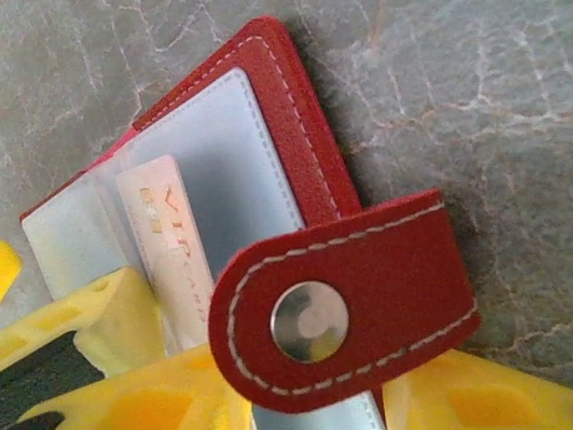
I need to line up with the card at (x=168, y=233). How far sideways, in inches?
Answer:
Left 1.5in.
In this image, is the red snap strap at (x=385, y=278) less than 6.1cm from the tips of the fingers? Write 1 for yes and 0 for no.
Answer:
1
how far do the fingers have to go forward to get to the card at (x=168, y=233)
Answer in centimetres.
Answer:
3.6cm.
